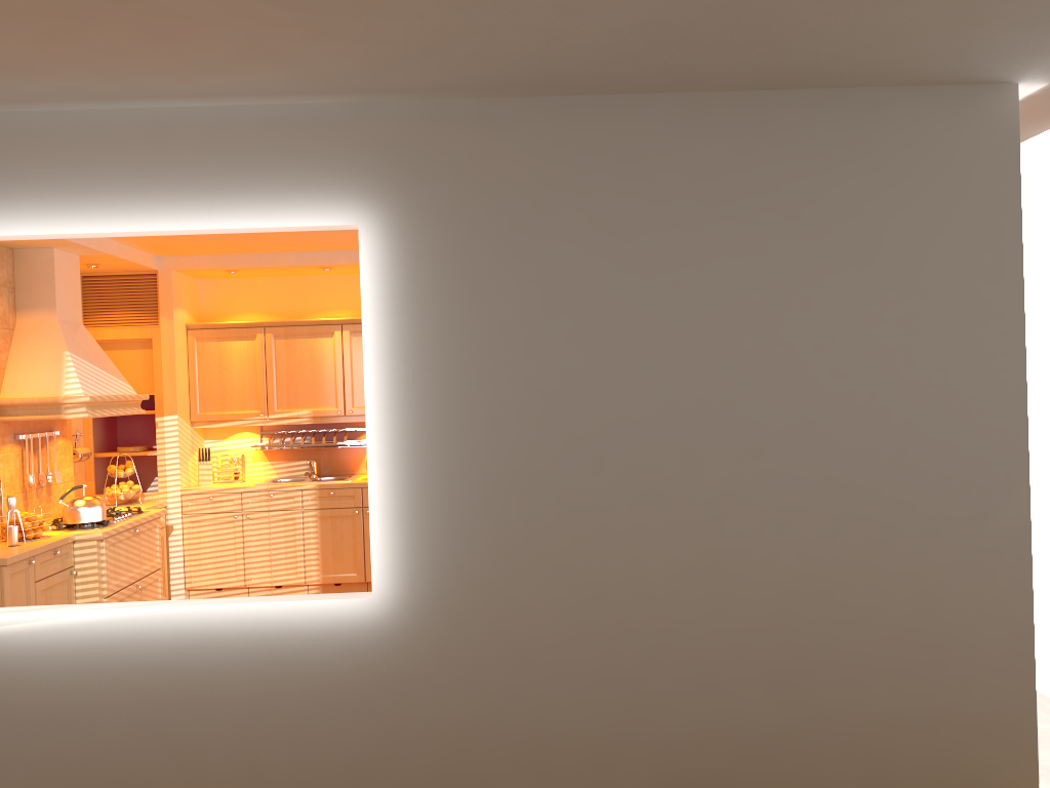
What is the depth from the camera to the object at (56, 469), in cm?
596.5
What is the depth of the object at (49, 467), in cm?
586.0
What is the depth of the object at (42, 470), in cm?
576.5
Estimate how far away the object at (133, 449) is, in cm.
695.2
